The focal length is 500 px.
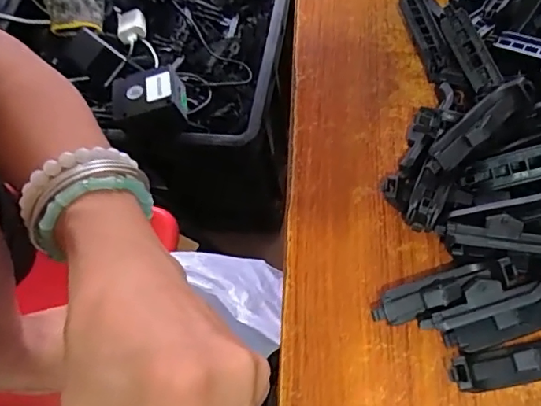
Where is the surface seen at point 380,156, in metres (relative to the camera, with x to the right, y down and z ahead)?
(0.070, -0.029, 0.302)

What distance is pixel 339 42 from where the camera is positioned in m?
0.347

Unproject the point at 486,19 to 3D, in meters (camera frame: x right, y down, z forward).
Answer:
(0.150, -0.128, 0.314)

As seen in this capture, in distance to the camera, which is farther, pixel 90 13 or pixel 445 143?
pixel 90 13

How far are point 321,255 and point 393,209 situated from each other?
0.049 m

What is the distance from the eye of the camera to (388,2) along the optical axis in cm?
36.1

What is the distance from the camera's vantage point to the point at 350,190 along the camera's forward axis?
29.4 cm

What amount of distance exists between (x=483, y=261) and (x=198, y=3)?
74.9cm

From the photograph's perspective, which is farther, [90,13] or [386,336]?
[90,13]

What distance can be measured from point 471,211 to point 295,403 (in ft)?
0.432

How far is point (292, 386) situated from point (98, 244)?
113 millimetres

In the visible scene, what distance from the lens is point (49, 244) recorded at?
0.269 meters

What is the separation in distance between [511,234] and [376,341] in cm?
9.0

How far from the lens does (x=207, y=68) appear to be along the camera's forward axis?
2.627ft

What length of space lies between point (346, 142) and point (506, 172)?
0.100 metres

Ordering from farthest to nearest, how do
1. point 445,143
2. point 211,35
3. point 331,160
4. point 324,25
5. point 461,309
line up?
point 211,35 → point 324,25 → point 331,160 → point 445,143 → point 461,309

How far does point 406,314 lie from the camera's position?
0.821ft

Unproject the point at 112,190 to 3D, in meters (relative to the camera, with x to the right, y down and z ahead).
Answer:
(-0.075, -0.008, 0.266)

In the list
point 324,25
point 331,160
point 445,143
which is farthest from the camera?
point 324,25

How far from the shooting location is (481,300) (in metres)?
0.238

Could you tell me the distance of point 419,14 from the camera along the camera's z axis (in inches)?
13.13

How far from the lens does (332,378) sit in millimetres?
252
